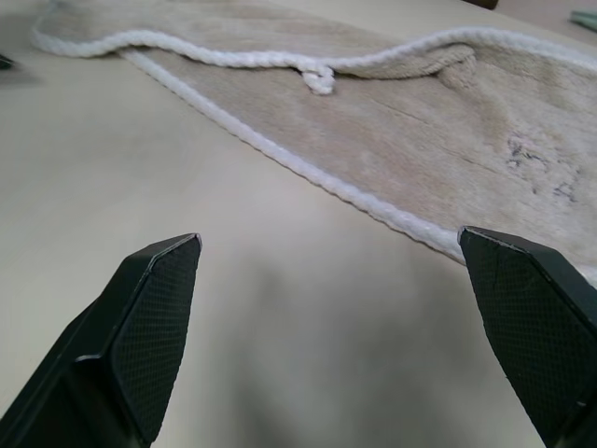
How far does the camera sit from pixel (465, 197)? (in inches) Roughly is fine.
about 7 in

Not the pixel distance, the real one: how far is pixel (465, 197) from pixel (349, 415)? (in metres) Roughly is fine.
about 0.13 m

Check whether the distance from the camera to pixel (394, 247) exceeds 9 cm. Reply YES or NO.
YES

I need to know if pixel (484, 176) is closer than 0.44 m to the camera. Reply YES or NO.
YES

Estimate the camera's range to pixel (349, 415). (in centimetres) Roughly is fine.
about 12 cm

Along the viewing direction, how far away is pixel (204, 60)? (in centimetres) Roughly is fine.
about 26 cm

